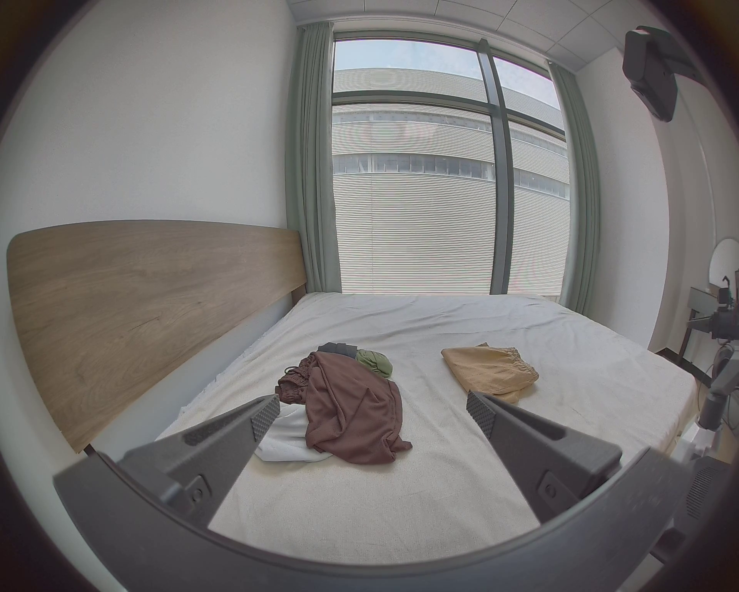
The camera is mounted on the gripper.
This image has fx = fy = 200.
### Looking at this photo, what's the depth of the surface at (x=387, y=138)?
Seen from the camera, the surface at (x=387, y=138) lies at a depth of 4.4 feet.

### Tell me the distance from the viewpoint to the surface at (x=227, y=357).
In camera coordinates, the surface at (x=227, y=357) has a depth of 2.0 feet.

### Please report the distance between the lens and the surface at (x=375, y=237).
The estimated depth of the surface at (x=375, y=237) from the camera is 5.0 feet.

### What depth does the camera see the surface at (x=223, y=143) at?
Seen from the camera, the surface at (x=223, y=143) lies at a depth of 1.9 feet.

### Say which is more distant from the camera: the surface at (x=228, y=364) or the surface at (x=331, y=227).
Of the surface at (x=228, y=364) and the surface at (x=331, y=227), the one with the larger depth is the surface at (x=331, y=227).

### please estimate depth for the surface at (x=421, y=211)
The camera sees the surface at (x=421, y=211) at a depth of 4.8 feet.

